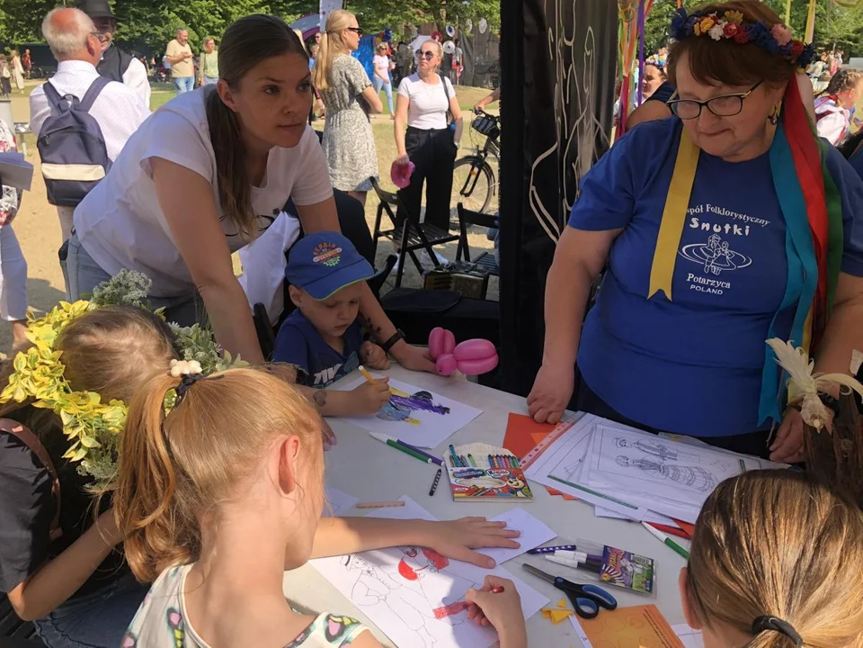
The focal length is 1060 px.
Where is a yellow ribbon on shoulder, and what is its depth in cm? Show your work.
Pixel: (674, 218)
Edges: (653, 295), (685, 130)
Apparent span = √((685 - 653)² + (295 - 130)²) = 168 px
Real span ≈ 27.9 cm
Depth = focal length · real span / apparent span = 1060 · 27.9 / 168 = 176.0 cm
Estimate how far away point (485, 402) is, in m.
2.006
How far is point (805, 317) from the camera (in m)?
1.729
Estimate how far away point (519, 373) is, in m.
2.647
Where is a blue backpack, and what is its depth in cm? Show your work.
Pixel: (72, 146)
Edges: (68, 206), (75, 96)
Apparent span = √((75 - 68)² + (206 - 96)²) = 110 px
Real span ≈ 34.2 cm
Depth = focal length · real span / apparent span = 1060 · 34.2 / 110 = 329.6 cm
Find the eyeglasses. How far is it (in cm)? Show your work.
Pixel: (711, 104)
Edges: (671, 111), (763, 82)
Apparent span = √((763 - 671)² + (111 - 82)²) = 96 px
Real span ≈ 15.4 cm
Depth = focal length · real span / apparent span = 1060 · 15.4 / 96 = 170.0 cm
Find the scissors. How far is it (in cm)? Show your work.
Pixel: (579, 594)
Edges: (521, 565), (615, 608)
Apparent span = √((615 - 521)² + (608 - 565)²) = 103 px
Real span ≈ 14.5 cm
Depth = focal length · real span / apparent span = 1060 · 14.5 / 103 = 149.2 cm
